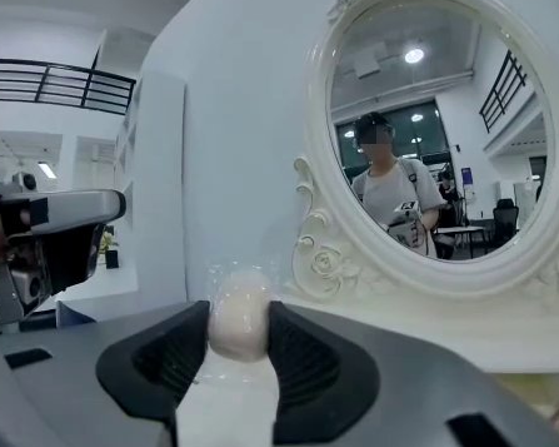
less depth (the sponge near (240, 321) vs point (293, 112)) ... the sponge near (240, 321)
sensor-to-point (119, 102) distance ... 2.039 m
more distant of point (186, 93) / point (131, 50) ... point (131, 50)
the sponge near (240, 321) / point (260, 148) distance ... 0.507 m
